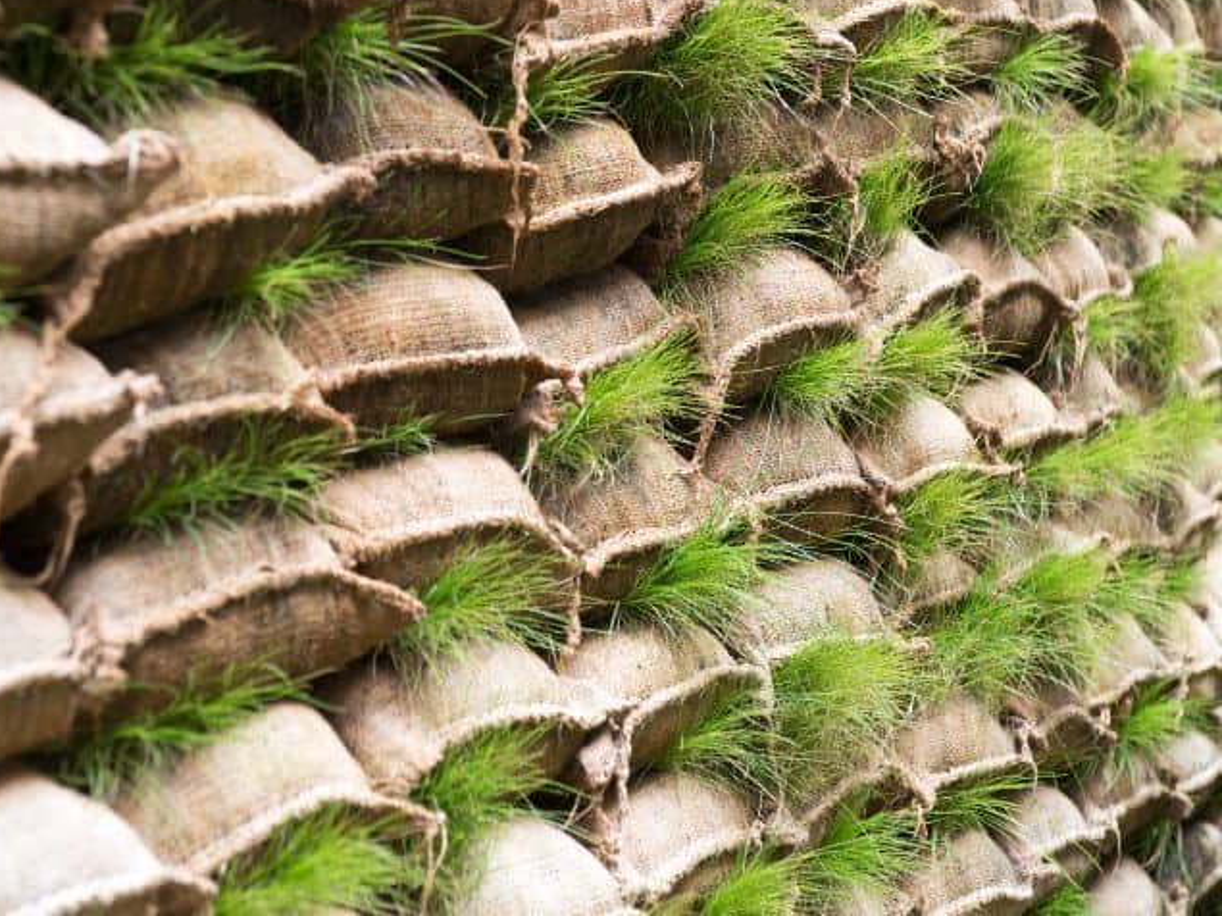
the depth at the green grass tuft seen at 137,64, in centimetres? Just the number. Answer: 292.7
